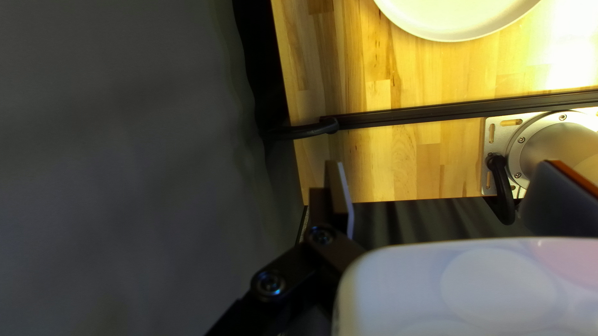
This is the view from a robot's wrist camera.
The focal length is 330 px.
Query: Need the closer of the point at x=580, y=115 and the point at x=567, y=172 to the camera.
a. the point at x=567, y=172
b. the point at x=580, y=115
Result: a
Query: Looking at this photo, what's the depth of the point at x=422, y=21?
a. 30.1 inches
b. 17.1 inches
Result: b
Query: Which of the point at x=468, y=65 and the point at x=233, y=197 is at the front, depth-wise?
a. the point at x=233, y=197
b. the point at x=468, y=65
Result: b
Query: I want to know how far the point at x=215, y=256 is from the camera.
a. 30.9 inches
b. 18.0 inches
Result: b
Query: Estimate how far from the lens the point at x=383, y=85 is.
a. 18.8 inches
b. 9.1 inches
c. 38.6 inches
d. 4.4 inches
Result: a
